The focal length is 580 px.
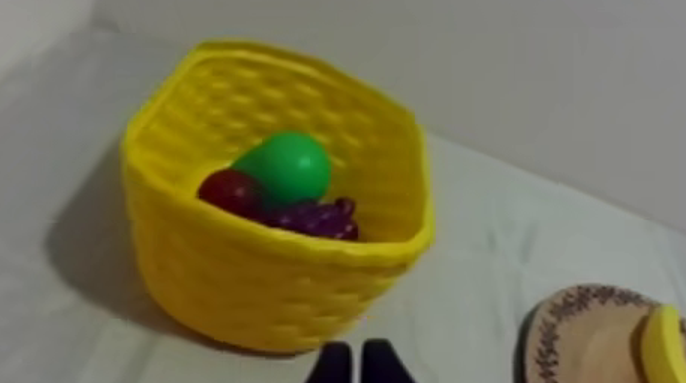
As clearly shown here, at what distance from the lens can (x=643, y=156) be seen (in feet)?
2.205

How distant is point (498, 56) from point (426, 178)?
344mm

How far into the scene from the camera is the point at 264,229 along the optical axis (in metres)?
0.284

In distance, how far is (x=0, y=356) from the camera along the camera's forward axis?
0.295 m

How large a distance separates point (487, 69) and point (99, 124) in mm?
433

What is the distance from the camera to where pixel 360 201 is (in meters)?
0.464

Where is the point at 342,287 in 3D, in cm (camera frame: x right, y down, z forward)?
(0.0, 5.3, 31.6)

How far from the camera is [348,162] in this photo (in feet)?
1.594

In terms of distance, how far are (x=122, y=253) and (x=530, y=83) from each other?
494mm

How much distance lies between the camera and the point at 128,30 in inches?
27.61

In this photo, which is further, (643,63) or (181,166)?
(643,63)

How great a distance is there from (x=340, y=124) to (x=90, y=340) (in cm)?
26.5

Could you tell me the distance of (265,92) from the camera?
18.67 inches

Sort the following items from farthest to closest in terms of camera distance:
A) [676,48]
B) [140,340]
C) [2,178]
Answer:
1. [676,48]
2. [2,178]
3. [140,340]

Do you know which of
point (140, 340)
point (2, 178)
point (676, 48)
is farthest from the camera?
point (676, 48)

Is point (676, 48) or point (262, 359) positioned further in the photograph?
point (676, 48)

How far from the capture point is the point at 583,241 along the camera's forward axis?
0.600 metres

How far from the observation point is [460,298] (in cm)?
46.3

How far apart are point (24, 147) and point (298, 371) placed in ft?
1.045

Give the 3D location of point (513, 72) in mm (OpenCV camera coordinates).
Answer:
(200, -142, 654)

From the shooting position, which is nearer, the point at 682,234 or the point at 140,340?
the point at 140,340

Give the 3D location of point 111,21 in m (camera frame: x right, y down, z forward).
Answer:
(-0.305, -0.228, 0.701)

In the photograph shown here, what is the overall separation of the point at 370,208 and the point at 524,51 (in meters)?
0.324
